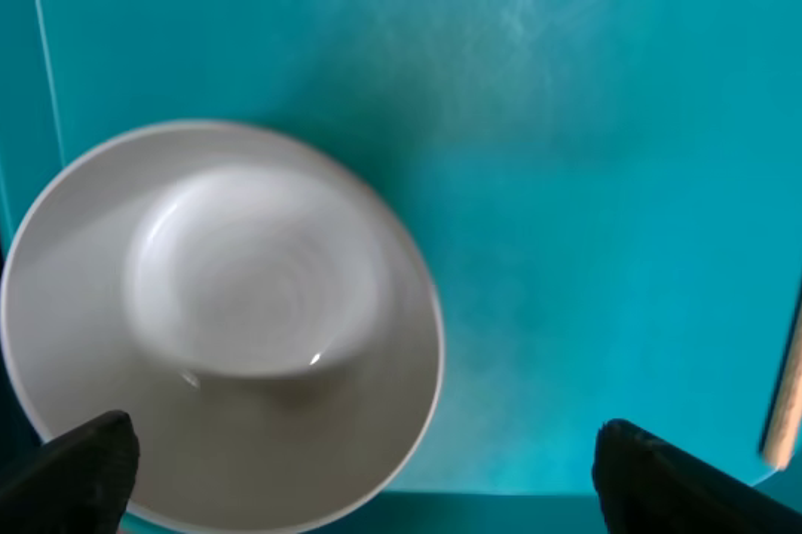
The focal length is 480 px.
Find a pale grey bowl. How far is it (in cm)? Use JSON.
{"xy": [220, 309], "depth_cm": 17.1}
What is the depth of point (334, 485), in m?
0.150
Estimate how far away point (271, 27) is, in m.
0.150
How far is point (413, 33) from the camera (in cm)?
14.9
